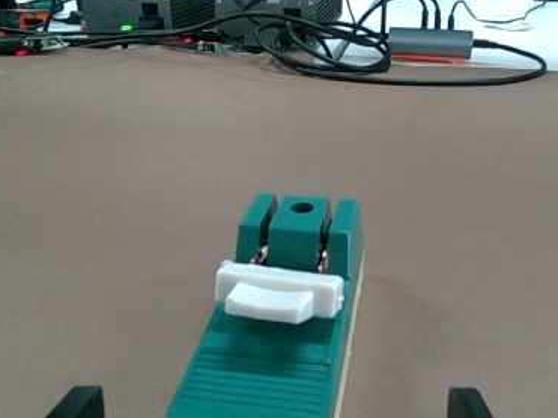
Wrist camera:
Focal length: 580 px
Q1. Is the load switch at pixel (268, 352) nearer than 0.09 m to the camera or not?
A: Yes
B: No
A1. B

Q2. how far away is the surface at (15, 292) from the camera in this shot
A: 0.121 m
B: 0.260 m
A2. B

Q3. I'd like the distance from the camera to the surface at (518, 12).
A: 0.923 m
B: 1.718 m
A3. A

